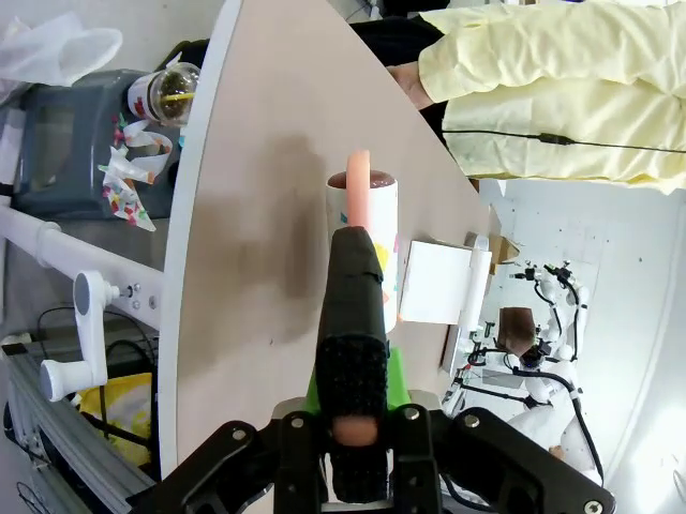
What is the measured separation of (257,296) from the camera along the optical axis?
0.720 ft

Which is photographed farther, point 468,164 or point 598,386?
point 598,386

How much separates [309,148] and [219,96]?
82 millimetres

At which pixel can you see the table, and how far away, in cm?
[269,161], 20.3 cm

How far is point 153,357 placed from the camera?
3.034ft

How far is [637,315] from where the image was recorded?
10.827ft

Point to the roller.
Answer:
(370,229)

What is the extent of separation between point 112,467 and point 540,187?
13.967 ft

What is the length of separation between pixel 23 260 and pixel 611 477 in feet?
16.53

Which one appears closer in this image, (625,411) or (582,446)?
(582,446)

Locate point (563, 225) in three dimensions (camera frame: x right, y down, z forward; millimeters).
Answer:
(2250, -544, 3656)

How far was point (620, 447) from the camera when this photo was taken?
3303mm

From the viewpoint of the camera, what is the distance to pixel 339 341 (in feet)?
0.32

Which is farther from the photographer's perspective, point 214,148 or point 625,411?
point 625,411

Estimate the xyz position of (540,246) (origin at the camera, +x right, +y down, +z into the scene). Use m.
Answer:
(2.020, -0.319, 3.772)

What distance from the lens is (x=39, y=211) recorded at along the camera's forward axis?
575 millimetres

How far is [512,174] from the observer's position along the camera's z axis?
0.71m

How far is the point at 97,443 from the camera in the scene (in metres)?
0.46

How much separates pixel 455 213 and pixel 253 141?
1.851 ft
